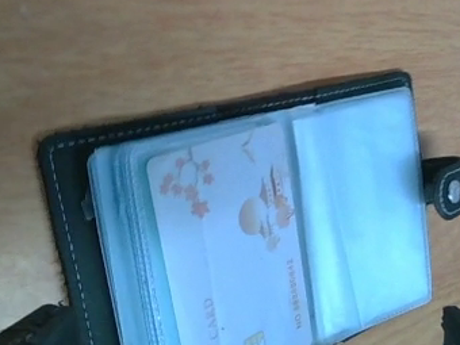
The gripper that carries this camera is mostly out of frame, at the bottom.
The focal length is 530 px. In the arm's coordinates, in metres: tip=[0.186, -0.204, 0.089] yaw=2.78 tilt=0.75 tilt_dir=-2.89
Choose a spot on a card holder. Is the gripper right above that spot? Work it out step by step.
Card holder: pixel (64, 152)
Going straight down, the gripper lands at: (112, 256)
Gap right in the picture ≈ -0.011 m
Gap up in the picture ≈ 0.029 m
Picture right, in the arm's axes = (cos(yaw), sin(yaw)) = (cos(2.78), sin(2.78)) = (-0.935, 0.354)
Picture up, in the arm's axes = (-sin(yaw), cos(yaw)) = (-0.354, -0.935)
Move = gap right × picture right + gap up × picture up = -0.011 × (-0.935, 0.354) + 0.029 × (-0.354, -0.935) = (0.000, -0.031) m
Target = tip + move = (0.186, -0.204) + (0.000, -0.031) = (0.186, -0.235) m
Distance to move = √(0.000² + (-0.031)²) = 0.031 m
Lined up (within 0.02 m)? 0.031 ≥ 0.02, so no
